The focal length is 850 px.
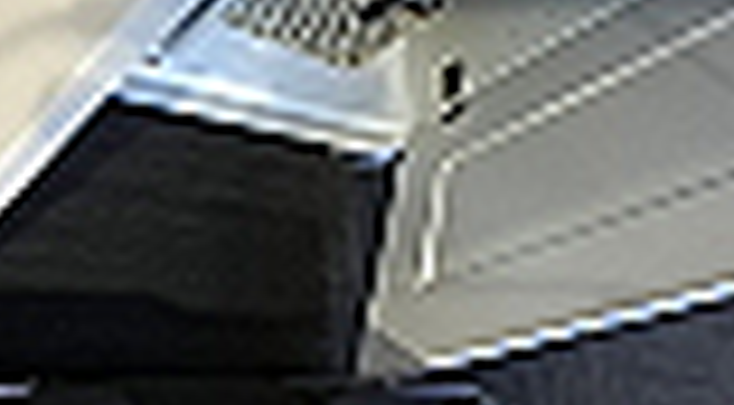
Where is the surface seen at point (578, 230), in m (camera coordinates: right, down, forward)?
(0.219, 0.029, 0.867)

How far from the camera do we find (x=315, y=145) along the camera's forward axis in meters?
1.253

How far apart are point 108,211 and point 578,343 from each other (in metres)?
0.804

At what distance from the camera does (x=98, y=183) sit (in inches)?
40.06

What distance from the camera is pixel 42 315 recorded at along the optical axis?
92.4cm

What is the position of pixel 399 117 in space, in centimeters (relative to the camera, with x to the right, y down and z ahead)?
(4.6, -11.6, 116.0)

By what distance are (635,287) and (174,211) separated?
1.877 feet

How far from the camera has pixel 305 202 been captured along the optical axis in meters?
1.204

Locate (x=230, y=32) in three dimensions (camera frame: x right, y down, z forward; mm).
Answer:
(-163, -203, 1016)

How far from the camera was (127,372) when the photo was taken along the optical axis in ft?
3.149

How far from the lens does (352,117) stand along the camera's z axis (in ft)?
3.655

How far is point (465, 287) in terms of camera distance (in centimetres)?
98.1

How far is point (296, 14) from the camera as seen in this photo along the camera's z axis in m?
1.039

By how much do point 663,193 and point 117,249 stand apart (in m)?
0.617

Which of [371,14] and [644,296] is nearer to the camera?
[644,296]

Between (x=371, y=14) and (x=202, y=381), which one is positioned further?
(x=371, y=14)

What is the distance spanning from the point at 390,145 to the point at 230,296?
0.314m

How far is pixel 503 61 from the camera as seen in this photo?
1.035 meters

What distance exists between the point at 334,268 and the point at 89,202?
1.161 feet

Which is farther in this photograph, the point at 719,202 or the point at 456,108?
the point at 456,108

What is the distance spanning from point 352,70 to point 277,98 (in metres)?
0.135
